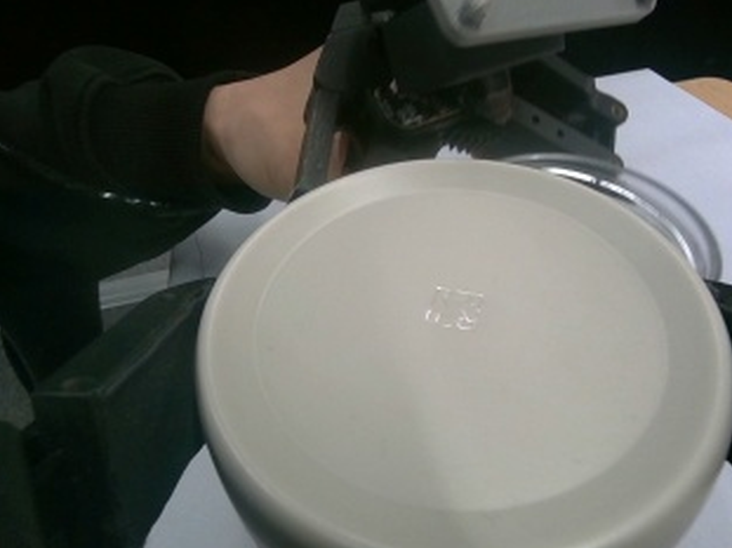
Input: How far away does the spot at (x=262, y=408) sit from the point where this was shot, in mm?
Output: The depth of the spot at (x=262, y=408) is 69 mm.
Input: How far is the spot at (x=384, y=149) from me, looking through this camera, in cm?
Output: The distance from the camera to the spot at (x=384, y=149) is 17 cm.
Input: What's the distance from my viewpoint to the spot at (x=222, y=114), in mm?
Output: The range from the camera to the spot at (x=222, y=114) is 225 mm.
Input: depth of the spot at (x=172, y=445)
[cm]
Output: The range from the camera to the spot at (x=172, y=445) is 7 cm.
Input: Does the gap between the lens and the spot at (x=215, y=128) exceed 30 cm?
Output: No
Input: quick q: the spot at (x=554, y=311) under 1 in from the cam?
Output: No
